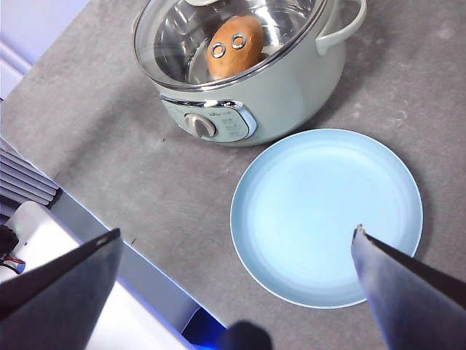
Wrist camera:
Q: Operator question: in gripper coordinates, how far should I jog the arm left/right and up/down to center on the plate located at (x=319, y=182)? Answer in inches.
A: 3.7 in right, then 3.0 in down
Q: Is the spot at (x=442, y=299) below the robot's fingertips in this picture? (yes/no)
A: yes
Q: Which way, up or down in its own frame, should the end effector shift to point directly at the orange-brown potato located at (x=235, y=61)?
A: up
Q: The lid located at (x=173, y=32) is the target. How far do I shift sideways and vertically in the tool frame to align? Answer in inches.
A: 3.5 in left, then 3.5 in up
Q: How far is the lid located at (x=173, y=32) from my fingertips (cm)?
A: roughly 39.4 cm
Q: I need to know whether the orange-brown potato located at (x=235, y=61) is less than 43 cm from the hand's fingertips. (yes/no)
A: yes
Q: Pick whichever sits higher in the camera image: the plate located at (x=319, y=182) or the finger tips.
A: the plate located at (x=319, y=182)
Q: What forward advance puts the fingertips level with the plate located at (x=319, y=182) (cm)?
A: roughly 24.0 cm
